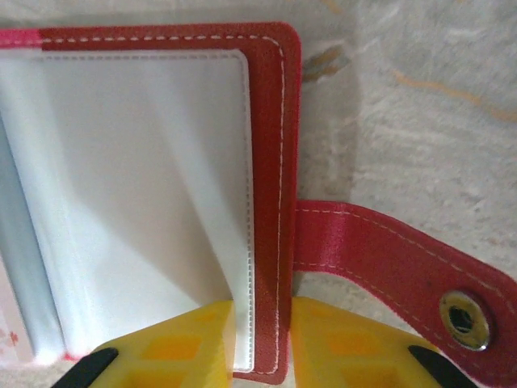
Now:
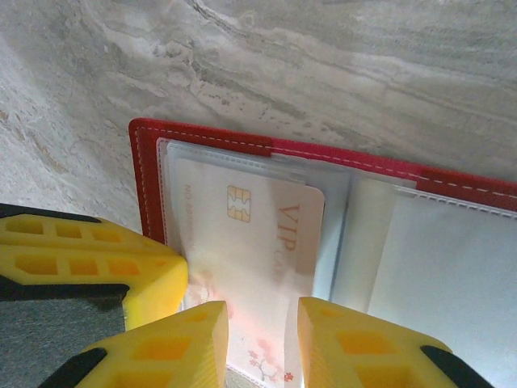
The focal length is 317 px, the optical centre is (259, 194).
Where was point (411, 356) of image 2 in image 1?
on the gripper
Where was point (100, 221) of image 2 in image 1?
out of view
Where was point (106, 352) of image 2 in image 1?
on the gripper
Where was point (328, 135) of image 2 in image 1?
out of view
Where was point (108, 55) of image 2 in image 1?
out of view
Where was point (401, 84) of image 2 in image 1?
out of view
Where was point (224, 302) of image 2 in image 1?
moved
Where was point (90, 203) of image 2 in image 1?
out of view
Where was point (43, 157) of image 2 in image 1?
out of view
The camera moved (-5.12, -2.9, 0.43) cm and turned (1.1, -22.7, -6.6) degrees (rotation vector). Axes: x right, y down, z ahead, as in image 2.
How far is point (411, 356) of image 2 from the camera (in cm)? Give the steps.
Match in image 1: it moves with the camera, so can't triangulate
Estimated depth ≈ 6.0 cm
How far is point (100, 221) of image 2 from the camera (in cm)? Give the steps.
Match in image 1: out of view, so can't triangulate
Estimated depth ≈ 12.4 cm
